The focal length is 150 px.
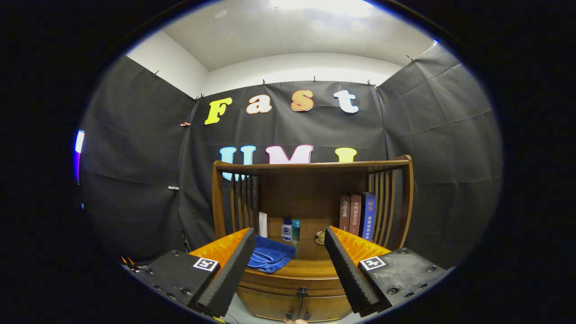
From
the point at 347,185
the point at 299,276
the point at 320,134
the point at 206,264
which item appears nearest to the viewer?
the point at 206,264

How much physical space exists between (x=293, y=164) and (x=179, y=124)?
139.5 centimetres

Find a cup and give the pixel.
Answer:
[321, 236]

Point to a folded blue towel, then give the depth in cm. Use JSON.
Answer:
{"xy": [270, 256], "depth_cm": 37.9}

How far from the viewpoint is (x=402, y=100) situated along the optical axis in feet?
2.521

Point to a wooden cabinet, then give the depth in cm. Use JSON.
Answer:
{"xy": [310, 193], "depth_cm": 67.6}

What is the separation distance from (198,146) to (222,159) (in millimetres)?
318

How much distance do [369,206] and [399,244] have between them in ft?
0.661

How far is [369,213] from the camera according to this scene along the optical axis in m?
0.444

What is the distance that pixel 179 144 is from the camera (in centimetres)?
108.7

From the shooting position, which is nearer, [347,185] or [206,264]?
[206,264]

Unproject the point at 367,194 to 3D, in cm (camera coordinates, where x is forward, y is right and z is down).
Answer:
(46.6, 27.3, 10.8)

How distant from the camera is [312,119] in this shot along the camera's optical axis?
1.035 metres

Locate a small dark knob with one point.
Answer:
(302,292)

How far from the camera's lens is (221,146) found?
110.4 centimetres

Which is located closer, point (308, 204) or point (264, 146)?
point (308, 204)

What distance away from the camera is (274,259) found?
36.5 centimetres

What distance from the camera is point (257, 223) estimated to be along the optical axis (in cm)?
62.8

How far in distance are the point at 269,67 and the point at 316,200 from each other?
176.6 centimetres

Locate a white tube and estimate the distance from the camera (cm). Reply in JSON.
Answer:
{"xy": [263, 225], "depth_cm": 61.8}

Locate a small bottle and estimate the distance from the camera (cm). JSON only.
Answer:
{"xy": [286, 230], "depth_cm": 62.5}

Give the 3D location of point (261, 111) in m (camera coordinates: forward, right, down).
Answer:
(1.108, -0.240, -0.529)

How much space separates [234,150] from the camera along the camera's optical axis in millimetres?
1082
